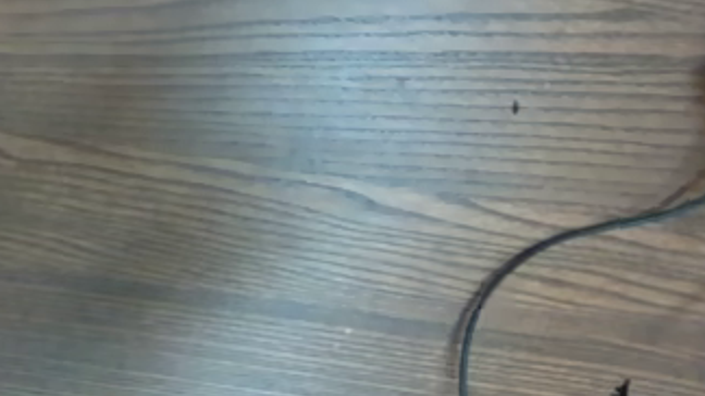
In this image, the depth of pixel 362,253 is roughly 400mm.
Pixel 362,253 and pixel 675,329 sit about 195mm from each other.
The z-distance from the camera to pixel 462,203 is 407mm.
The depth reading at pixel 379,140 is 394mm.
